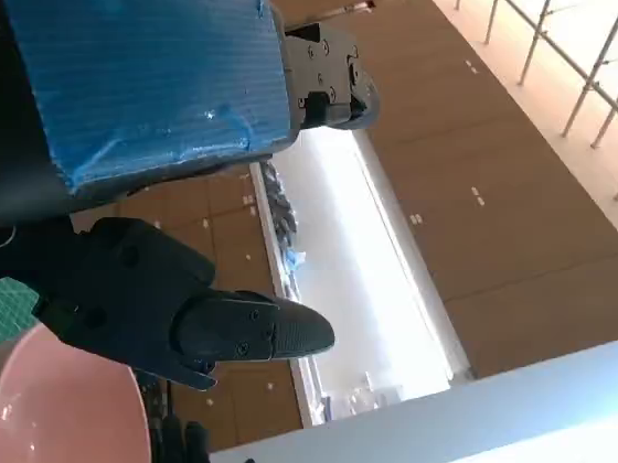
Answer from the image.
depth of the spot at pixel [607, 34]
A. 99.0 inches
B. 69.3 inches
A.
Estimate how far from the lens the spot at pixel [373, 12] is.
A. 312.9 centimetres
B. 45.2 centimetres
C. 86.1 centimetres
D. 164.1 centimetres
A.
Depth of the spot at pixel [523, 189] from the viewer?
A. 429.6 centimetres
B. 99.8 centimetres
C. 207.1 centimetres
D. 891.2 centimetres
C.
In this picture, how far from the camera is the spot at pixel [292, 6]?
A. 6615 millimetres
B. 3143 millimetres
B.
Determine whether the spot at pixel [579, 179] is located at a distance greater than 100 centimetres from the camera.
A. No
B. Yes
B.
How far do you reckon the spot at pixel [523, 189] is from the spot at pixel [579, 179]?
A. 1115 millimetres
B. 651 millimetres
B.
